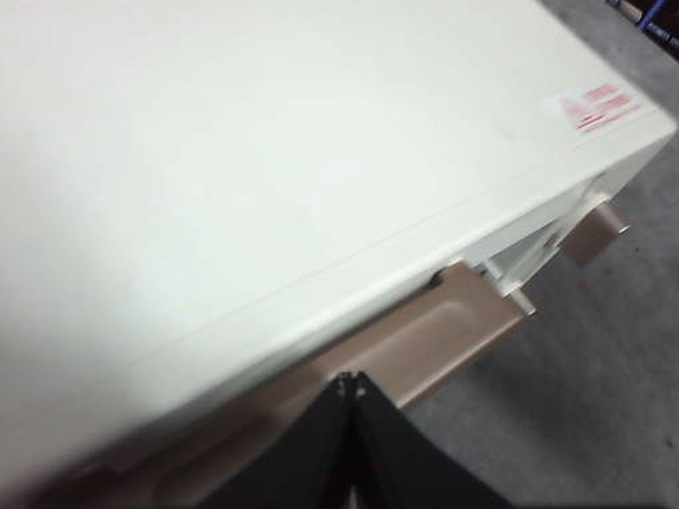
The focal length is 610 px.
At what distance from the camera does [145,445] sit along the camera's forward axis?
5.06 inches

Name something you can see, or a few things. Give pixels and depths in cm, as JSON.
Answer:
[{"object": "beige handle", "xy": [428, 345], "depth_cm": 16.5}]

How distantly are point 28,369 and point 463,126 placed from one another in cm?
15.5

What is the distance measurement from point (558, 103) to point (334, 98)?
0.318ft

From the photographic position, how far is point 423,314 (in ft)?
0.56

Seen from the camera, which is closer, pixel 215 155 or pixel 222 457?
pixel 222 457

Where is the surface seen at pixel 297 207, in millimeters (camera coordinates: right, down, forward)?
(-12, -13, 167)

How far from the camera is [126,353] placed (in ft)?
0.42

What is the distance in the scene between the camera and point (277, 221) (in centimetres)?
16.2

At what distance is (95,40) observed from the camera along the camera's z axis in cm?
18.3

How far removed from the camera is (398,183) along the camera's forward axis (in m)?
0.19

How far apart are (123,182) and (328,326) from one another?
0.06 metres

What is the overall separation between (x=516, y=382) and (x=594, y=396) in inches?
2.40

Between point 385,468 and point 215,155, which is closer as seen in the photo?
point 385,468

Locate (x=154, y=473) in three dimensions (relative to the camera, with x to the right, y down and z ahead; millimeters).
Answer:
(-38, 45, 125)

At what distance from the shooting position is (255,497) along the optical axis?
8.1cm

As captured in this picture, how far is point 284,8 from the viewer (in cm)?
22.2

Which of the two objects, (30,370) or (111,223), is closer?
(30,370)
